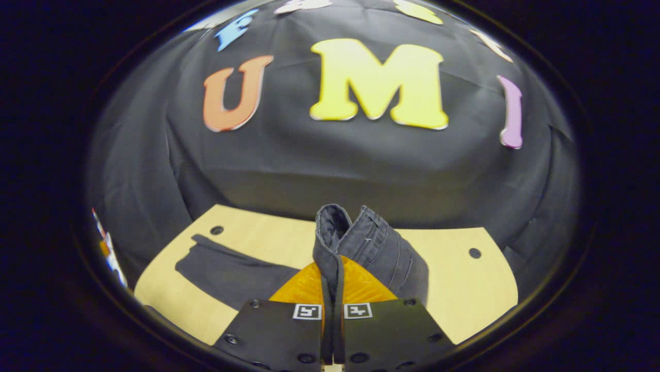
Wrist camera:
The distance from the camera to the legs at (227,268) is 31.2cm.
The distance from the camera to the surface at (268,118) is 40.1cm.
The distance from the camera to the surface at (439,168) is 38.1cm.
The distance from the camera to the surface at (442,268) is 32.5cm.
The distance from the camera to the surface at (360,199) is 47.1cm.
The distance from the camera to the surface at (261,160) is 45.0cm.
